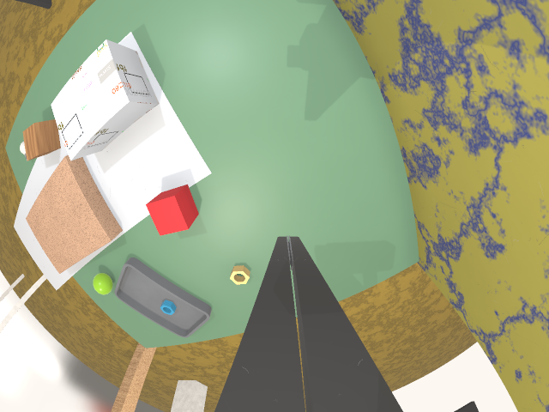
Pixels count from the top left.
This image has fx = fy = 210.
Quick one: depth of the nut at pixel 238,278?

approx. 308 mm

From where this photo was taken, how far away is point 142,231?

approx. 281 mm

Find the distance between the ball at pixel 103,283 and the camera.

approx. 288 mm

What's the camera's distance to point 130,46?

approx. 178 mm

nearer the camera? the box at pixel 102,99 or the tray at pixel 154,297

the box

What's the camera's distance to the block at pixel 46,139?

approx. 185 mm

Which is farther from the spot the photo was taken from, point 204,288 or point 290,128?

point 204,288

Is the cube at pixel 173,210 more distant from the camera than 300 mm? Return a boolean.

false

